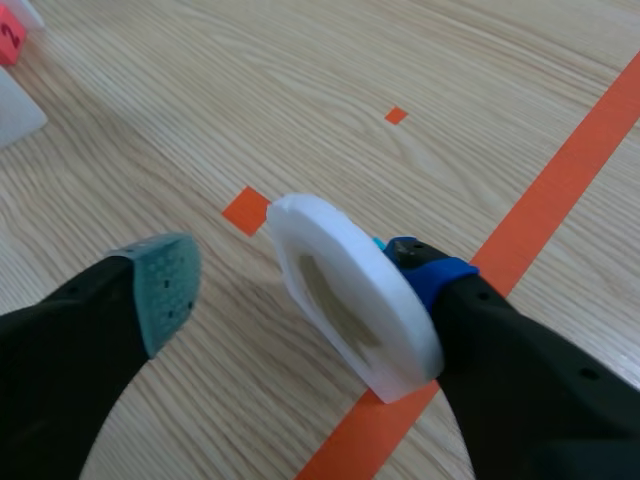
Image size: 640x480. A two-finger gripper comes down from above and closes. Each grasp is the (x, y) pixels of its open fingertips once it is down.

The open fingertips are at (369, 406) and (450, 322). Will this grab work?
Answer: Yes

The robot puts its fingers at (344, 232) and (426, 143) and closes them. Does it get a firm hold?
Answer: No

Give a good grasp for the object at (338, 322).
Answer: [[302, 332], [395, 257]]

